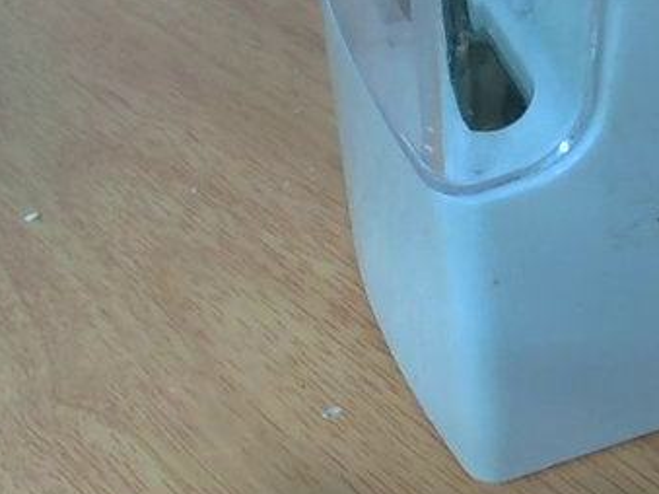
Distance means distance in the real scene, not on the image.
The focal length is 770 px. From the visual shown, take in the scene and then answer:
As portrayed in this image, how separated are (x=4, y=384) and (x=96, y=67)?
0.349 feet

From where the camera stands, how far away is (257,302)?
16.5cm

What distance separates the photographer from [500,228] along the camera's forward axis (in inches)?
3.38

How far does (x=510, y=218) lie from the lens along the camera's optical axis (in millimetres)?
85

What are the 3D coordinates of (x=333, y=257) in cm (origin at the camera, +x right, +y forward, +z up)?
(0.1, 16.6, -0.2)

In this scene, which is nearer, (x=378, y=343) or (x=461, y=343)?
(x=461, y=343)

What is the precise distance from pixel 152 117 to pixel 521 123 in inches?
5.79

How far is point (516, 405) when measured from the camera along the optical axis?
0.111 meters

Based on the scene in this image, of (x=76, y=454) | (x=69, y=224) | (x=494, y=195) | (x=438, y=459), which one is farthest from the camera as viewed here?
(x=69, y=224)

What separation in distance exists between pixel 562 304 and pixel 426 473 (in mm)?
50

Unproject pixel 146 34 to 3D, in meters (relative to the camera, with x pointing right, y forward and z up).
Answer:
(-0.056, 0.237, 0.065)

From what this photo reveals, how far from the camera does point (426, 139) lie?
0.295 feet

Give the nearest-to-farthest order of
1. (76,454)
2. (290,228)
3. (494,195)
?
(494,195) → (76,454) → (290,228)

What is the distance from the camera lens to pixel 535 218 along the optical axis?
0.280 feet

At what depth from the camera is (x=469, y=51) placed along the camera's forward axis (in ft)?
0.294

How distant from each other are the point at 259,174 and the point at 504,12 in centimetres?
10.9

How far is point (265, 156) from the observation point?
19.1 centimetres

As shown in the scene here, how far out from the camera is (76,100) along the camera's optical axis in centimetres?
22.6

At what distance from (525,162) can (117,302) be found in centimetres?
11.8

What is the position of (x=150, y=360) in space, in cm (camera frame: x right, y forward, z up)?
(-3.8, 16.3, -2.5)

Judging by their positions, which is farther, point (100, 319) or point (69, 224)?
point (69, 224)

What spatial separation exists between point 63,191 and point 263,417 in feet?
0.307
